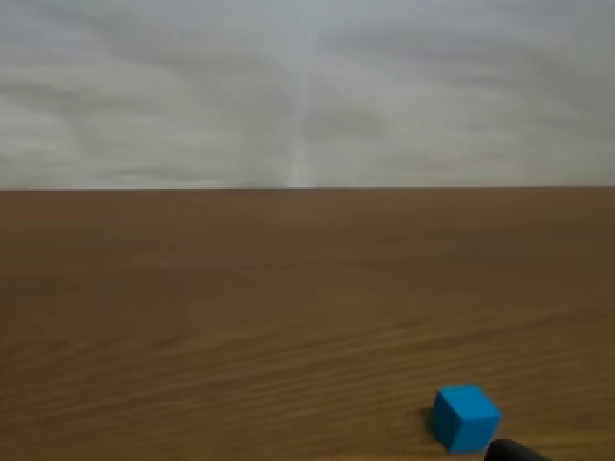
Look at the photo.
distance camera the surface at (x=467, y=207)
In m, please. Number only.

0.721

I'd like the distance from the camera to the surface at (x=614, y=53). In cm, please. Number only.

76.0

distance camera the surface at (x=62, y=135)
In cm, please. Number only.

56.9

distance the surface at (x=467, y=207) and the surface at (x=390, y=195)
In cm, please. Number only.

8.5

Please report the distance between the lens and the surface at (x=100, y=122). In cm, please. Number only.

57.7

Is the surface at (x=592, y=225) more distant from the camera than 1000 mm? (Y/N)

N.

